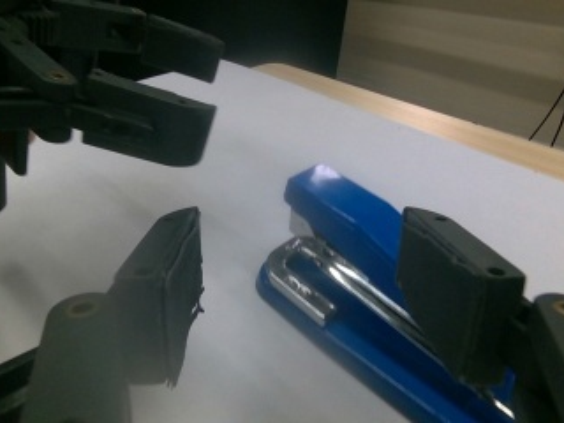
The camera is separated from the stapler at (333, 212) by 16 centimetres.
The spot at (450, 74) lies at roughly 131 centimetres from the camera.
The distance from the camera to the spot at (57, 111) is 11 centimetres.
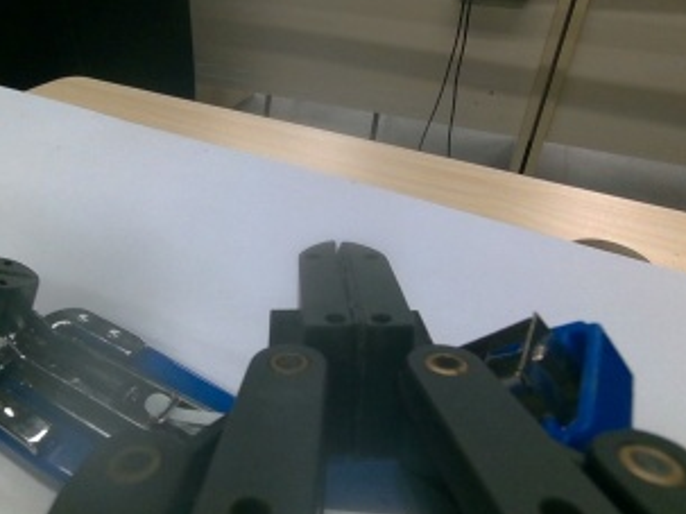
The camera is separated from the spot at (193, 288) by 23 centimetres.
The spot at (336, 37) lies at roughly 133 centimetres from the camera.
The distance from the camera to the spot at (485, 87) is 130 centimetres.
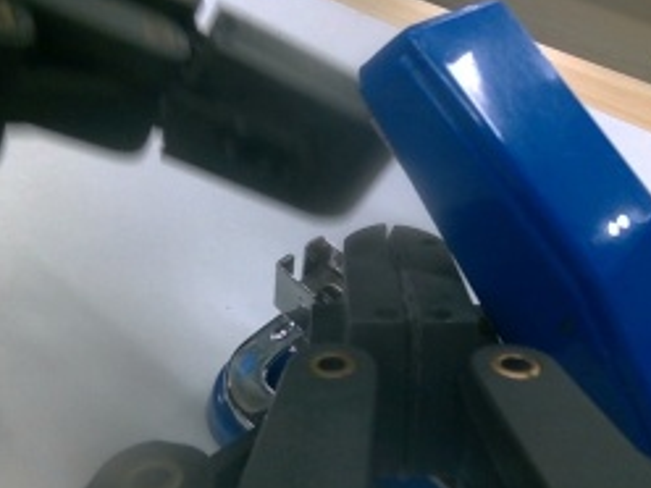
The camera is separated from the blue stapler at (531, 200) by 6 centimetres.
The spot at (631, 187) lies at roughly 7 centimetres from the camera.
The distance from the camera to the spot at (479, 326) is 7 centimetres.
